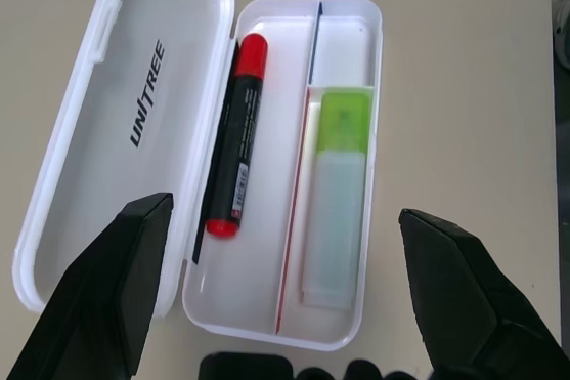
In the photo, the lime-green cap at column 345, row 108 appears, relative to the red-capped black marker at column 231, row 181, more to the right.
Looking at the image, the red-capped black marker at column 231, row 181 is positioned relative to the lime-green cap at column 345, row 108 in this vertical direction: down.
